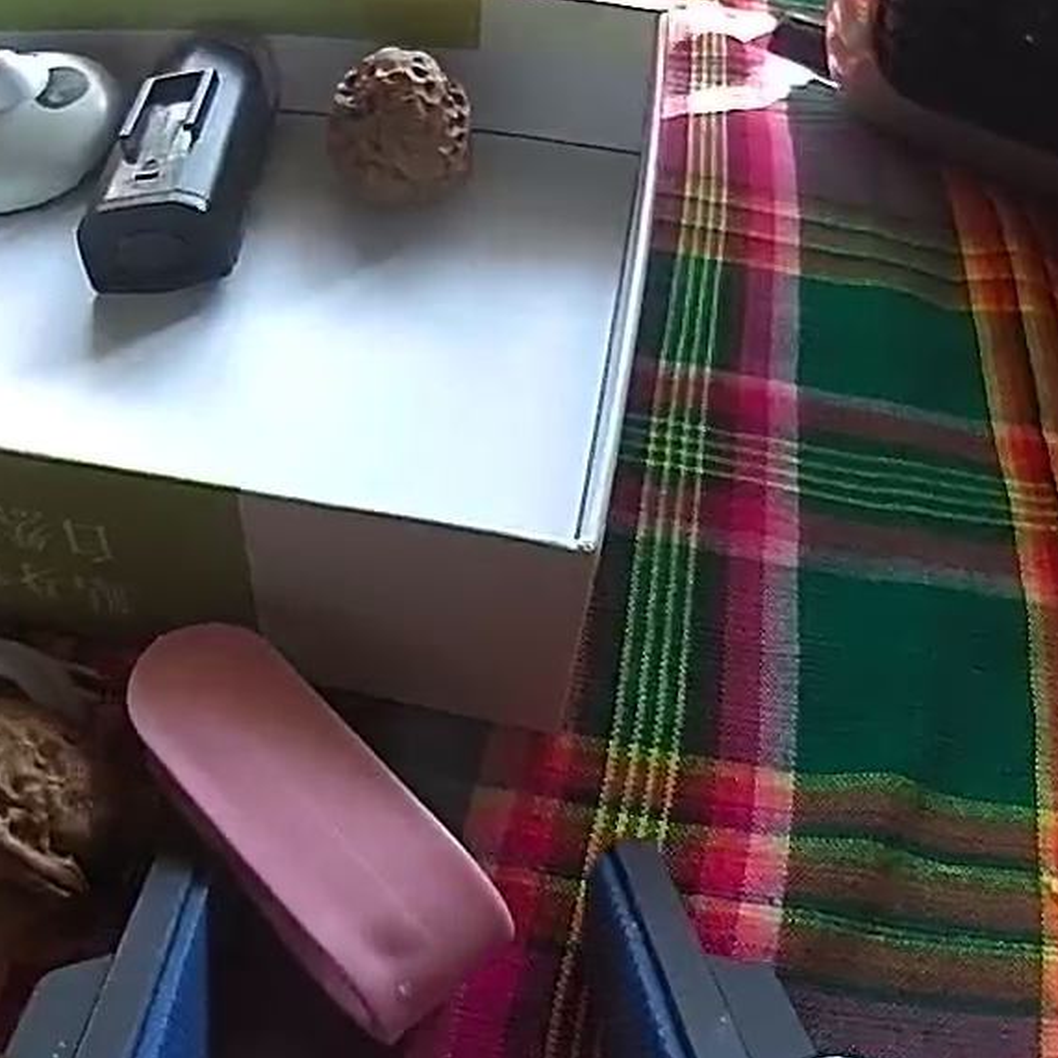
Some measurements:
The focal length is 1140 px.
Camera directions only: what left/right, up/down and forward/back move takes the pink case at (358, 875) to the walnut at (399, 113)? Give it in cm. 0.4 cm to the right, 11.3 cm up and 8.5 cm forward.
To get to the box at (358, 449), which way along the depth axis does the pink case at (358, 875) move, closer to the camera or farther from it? Farther.
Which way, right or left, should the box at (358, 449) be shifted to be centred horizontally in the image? Right.
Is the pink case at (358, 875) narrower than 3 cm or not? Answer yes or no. Yes.
